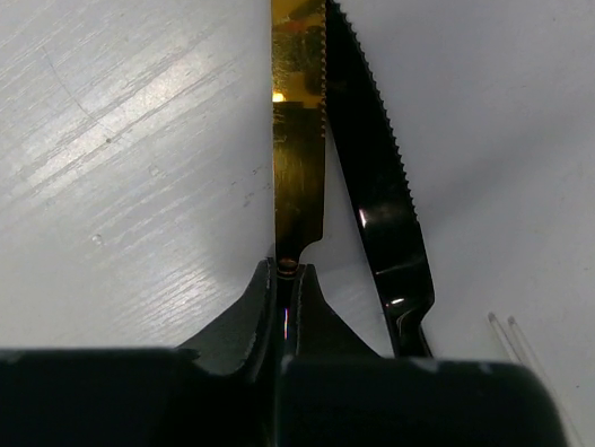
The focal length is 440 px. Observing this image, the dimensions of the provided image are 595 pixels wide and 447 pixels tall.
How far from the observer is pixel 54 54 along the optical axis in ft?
0.395

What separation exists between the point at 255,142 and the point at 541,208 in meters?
0.097

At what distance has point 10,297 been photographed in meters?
0.149

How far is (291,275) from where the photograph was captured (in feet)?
0.426

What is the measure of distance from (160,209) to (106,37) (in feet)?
0.167

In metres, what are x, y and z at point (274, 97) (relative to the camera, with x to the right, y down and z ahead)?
(-0.006, -0.035, 0.121)

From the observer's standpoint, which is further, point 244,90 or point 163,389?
point 244,90

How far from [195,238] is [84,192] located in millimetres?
36

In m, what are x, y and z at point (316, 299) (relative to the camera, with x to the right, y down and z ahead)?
(0.005, 0.018, 0.106)

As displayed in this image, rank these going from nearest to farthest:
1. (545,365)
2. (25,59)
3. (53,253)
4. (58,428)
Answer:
(58,428) → (25,59) → (53,253) → (545,365)

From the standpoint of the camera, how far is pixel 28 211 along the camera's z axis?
5.43 inches

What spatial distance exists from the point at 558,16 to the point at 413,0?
0.043 m

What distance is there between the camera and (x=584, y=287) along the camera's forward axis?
6.28 inches

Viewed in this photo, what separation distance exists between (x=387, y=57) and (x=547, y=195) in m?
0.072

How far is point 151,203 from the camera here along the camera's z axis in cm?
13.9

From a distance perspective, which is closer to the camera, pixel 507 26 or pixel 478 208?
pixel 507 26

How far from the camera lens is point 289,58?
0.387ft

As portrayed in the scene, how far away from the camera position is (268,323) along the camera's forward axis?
0.304 feet

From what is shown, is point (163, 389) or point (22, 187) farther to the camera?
point (22, 187)

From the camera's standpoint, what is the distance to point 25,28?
0.118m

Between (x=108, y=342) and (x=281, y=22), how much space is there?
0.122 metres

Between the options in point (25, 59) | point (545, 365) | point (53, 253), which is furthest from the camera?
point (545, 365)

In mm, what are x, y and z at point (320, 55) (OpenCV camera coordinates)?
(6, -45, 118)
